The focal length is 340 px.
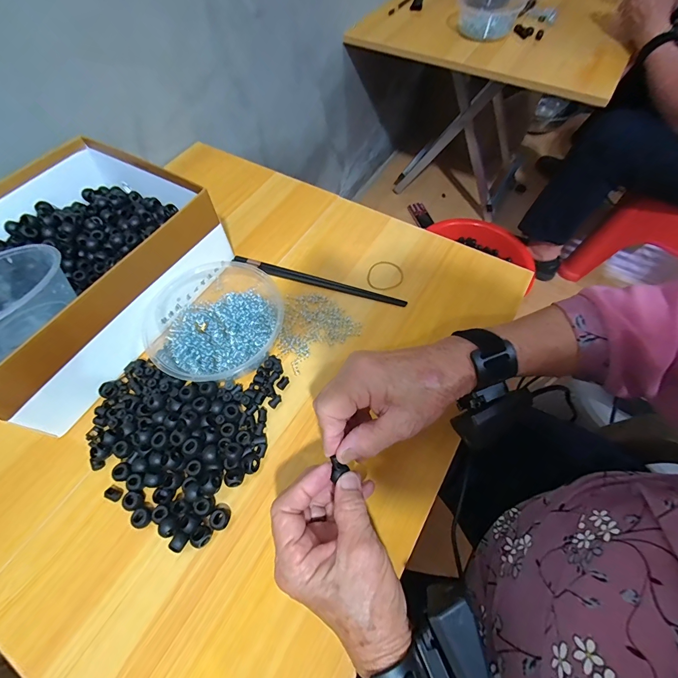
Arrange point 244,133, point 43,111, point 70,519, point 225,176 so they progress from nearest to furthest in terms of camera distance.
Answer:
point 70,519
point 43,111
point 225,176
point 244,133

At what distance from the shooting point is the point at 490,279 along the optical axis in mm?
447

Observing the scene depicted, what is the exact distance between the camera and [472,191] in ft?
4.290

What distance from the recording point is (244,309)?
1.309 ft

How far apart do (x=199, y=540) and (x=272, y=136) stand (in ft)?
2.694

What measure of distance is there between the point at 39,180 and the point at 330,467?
1.635ft

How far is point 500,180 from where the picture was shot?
136.4 centimetres

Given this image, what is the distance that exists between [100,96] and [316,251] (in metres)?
0.371

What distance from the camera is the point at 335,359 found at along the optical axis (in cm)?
39.3

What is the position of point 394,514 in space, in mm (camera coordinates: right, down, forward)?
(51, 160, 314)

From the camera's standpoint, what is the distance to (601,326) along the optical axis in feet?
0.902

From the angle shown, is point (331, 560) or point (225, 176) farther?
point (225, 176)

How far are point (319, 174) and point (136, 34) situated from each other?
0.624 metres

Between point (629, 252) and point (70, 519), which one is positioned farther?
point (629, 252)

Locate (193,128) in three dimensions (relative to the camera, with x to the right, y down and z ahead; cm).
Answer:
(-25.4, -36.8, 60.2)

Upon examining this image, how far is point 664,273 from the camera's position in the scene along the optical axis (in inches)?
42.37

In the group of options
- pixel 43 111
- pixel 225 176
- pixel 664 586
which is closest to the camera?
pixel 664 586

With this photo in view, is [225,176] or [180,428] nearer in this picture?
[180,428]

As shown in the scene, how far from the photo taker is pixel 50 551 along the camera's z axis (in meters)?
0.310

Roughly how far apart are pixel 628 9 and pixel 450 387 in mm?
986

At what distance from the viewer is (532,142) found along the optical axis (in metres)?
1.499

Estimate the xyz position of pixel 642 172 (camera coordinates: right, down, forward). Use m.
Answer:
(0.682, -0.375, 0.773)

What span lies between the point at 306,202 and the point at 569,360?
41.6 cm
